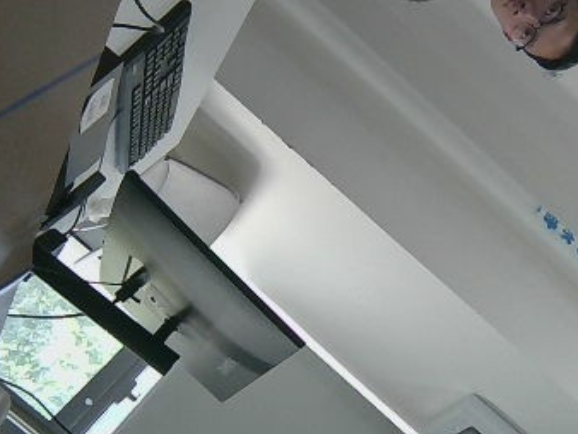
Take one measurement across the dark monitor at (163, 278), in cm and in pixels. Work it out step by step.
Actual size ~ 31.1 cm
Opposite edges: (108, 222), (260, 375)
Apparent size = sqrt((260 - 108)**2 + (375 - 222)**2) = 216 px
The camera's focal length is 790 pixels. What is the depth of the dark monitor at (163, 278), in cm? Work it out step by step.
Distance = focal length * actual size / apparent size = 790 * 31.1 / 216 = 113.7 cm
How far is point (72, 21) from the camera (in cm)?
64.3
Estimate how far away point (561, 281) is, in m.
2.620
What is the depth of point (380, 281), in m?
2.546
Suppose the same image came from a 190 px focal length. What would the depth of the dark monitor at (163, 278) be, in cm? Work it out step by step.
Distance = focal length * actual size / apparent size = 190 * 31.1 / 216 = 27.4 cm
